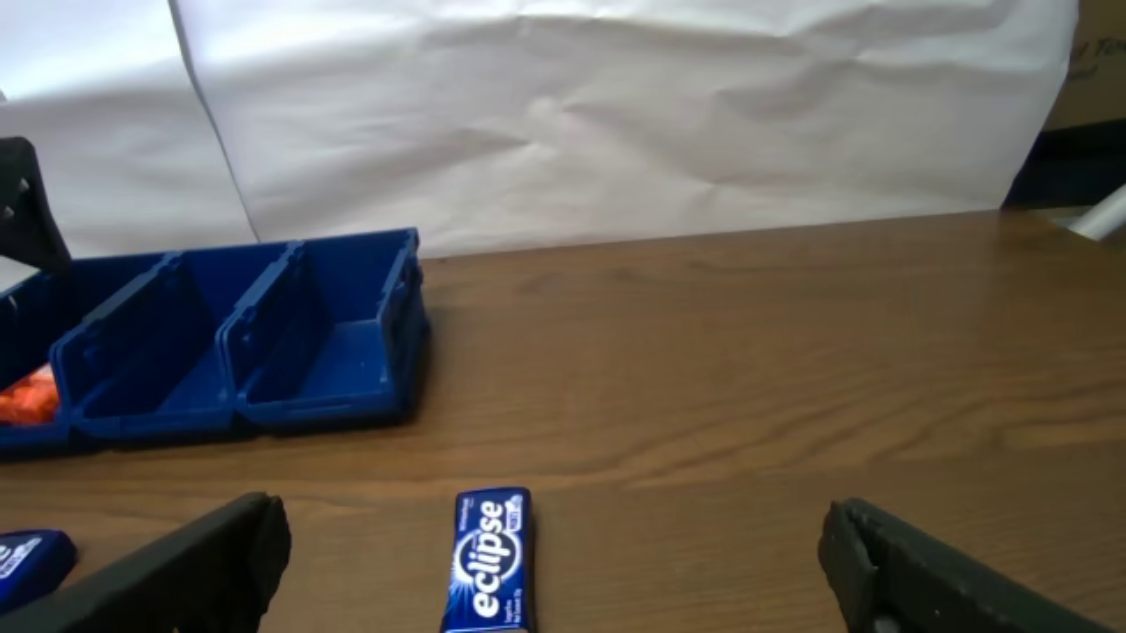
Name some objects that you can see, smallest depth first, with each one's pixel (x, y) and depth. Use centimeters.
1. blue eclipse mint tin: [491, 570], 25.5 cm
2. orange plastic package: [32, 400], 36.5 cm
3. blue plastic bin: [146, 363], 40.5 cm
4. blue plastic bin: [333, 331], 48.6 cm
5. white paper sheet: [504, 123], 53.4 cm
6. white paper sheet: [131, 159], 53.8 cm

